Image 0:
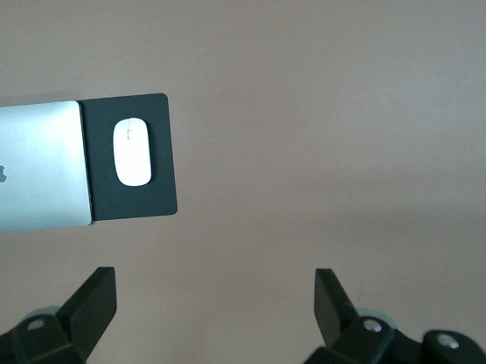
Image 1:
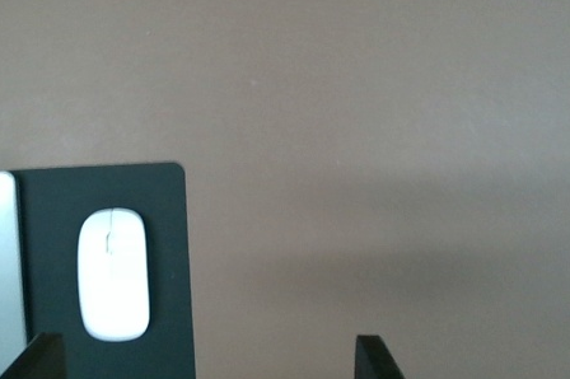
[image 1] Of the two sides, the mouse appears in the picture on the left.
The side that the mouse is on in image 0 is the left.
